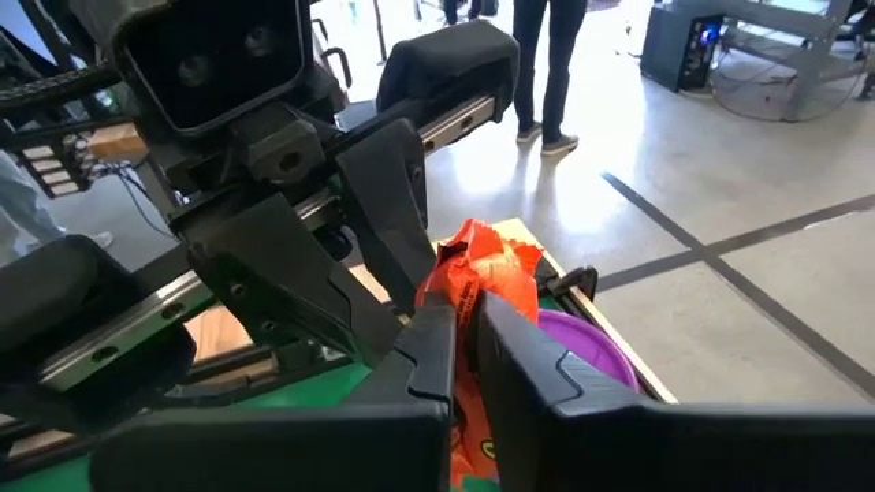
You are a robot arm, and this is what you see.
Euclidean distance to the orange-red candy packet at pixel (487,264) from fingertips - 1.3 centimeters
